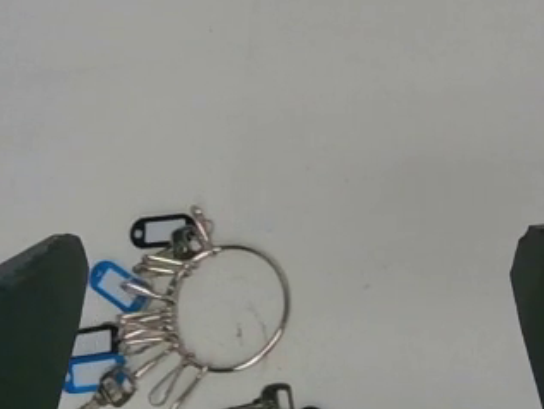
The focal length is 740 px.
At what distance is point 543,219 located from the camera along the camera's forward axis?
443 mm

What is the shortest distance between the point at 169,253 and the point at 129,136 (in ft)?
0.339

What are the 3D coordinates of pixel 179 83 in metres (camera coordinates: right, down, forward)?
(-0.070, -0.093, 0.562)

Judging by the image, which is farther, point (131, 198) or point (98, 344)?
point (131, 198)

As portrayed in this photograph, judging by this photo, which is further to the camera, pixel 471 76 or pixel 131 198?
pixel 131 198

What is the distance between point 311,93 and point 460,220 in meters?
0.142

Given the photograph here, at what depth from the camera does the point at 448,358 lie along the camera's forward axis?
0.431 meters

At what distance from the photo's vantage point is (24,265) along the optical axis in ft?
0.407

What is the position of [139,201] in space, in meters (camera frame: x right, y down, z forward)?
(-0.093, -0.003, 0.533)

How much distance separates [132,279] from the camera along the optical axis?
1.665ft

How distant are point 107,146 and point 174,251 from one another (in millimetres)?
107

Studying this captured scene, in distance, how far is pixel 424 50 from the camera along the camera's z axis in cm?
51.0

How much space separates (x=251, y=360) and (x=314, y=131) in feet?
0.524

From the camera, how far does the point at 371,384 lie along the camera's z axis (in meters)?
0.439

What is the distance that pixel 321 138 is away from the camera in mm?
509

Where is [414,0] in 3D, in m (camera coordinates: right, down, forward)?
(0.104, -0.149, 0.528)

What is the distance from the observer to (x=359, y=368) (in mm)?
445

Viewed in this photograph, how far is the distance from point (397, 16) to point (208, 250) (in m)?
0.215

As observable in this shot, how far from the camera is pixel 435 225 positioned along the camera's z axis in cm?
46.2

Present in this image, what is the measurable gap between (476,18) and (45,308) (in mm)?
445
